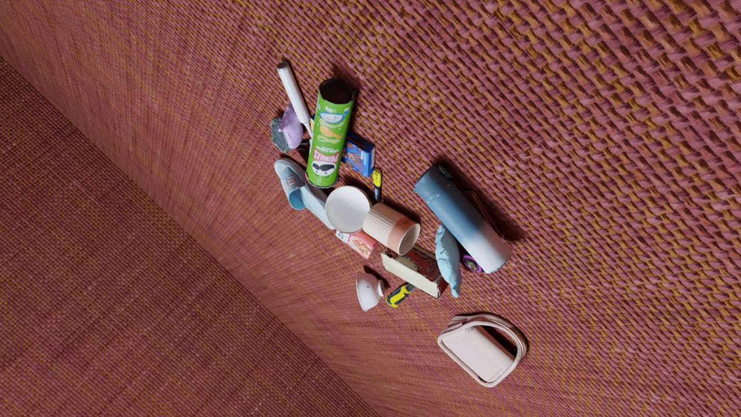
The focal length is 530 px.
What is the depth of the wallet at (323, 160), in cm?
128.3
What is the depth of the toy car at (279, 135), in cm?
126.6
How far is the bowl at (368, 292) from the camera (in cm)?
157.3
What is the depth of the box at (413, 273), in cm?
127.9
